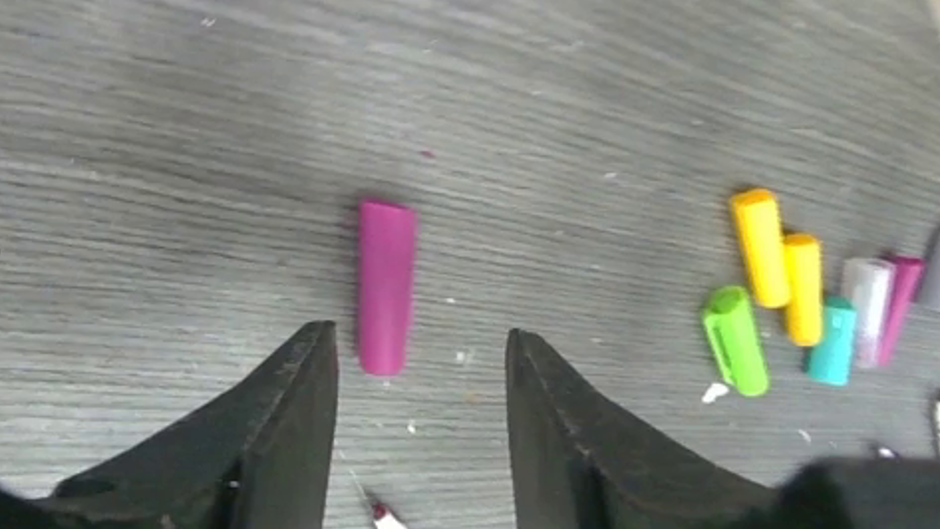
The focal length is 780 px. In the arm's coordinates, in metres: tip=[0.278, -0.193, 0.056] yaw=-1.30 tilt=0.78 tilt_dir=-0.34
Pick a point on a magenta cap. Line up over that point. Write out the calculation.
Magenta cap: at (386, 225)
Going straight down, the gripper lands at: (337, 288)
Gap right in the picture ≈ 0.008 m
Gap up in the picture ≈ 0.017 m
Picture right, in the arm's axes = (cos(yaw), sin(yaw)) = (cos(-1.30), sin(-1.30)) = (0.267, -0.964)
Picture up, in the arm's axes = (-sin(yaw), cos(yaw)) = (0.964, 0.267)
Move = gap right * picture right + gap up * picture up = 0.008 * (0.267, -0.964) + 0.017 * (0.964, 0.267) = (0.019, -0.003) m
New position = tip + move = (0.278, -0.193) + (0.019, -0.003) = (0.297, -0.196) m
Length of the move = sqrt(0.019^2 + (-0.003)^2) = 0.019 m
Lined up before moving (within 0.02 m)? 0.019 < 0.02, so yes
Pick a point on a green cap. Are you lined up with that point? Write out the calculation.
Green cap: at (728, 315)
Going straight down, the gripper lands at: (337, 288)
Gap right in the picture ≈ 0.124 m
Gap up in the picture ≈ -0.023 m
Picture right, in the arm's axes = (cos(yaw), sin(yaw)) = (cos(-1.30), sin(-1.30)) = (0.267, -0.964)
Picture up, in the arm's axes = (-sin(yaw), cos(yaw)) = (0.964, 0.267)
Move = gap right * picture right + gap up * picture up = 0.124 * (0.267, -0.964) + (-0.023) * (0.964, 0.267) = (0.011, -0.126) m
New position = tip + move = (0.278, -0.193) + (0.011, -0.126) = (0.289, -0.319) m
Length of the move = sqrt(0.011^2 + (-0.126)^2) = 0.126 m
Lined up (within 0.02 m)? 0.126 >= 0.02, so no
